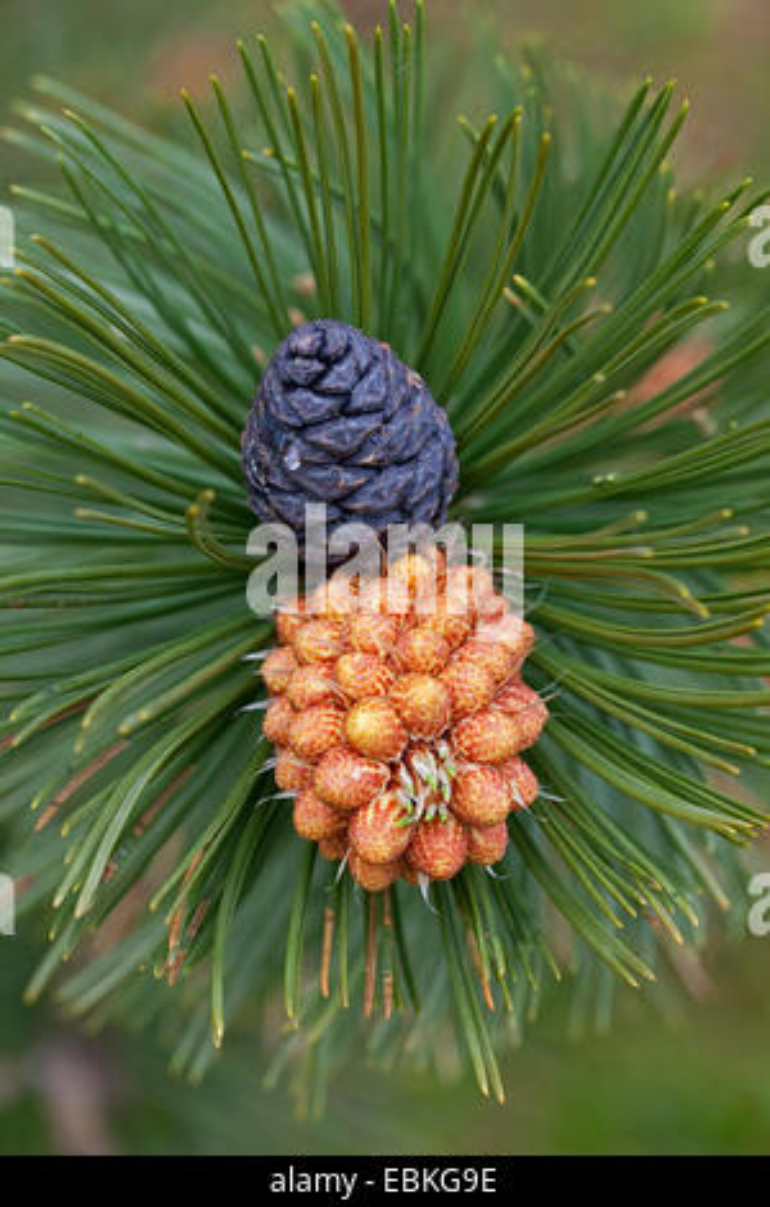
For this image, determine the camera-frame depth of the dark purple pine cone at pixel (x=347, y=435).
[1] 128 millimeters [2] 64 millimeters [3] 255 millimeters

[3]

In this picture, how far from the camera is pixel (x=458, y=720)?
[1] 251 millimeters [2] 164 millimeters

[1]

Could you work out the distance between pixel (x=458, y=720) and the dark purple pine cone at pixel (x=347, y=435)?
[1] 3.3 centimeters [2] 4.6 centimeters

[2]

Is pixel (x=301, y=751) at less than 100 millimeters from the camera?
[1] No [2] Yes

[1]

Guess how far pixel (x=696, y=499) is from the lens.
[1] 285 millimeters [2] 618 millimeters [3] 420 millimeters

[1]

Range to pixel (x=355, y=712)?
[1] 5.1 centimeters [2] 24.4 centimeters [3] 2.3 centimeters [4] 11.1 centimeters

[2]

